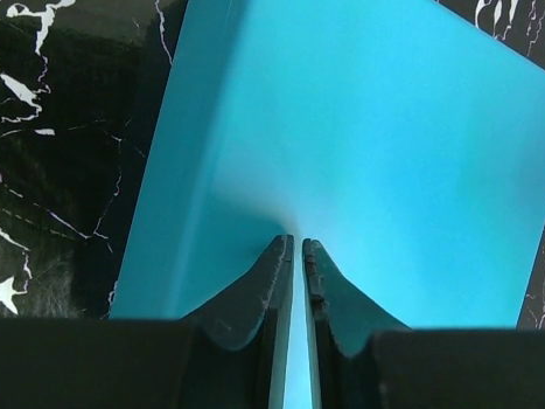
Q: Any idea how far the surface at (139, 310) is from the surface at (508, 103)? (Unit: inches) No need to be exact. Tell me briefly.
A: Roughly 7 inches in a straight line.
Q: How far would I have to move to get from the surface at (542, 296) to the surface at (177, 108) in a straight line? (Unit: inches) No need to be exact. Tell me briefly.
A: Somewhere around 14 inches.
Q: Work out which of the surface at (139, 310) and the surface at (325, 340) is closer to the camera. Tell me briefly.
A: The surface at (325, 340) is in front.
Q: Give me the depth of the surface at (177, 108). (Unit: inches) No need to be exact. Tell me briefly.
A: 7 inches, roughly.
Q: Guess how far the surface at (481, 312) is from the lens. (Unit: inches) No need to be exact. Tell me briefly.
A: 8 inches, roughly.
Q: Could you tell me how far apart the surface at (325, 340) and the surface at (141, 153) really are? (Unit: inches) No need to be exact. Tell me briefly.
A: About 5 inches, straight-line.
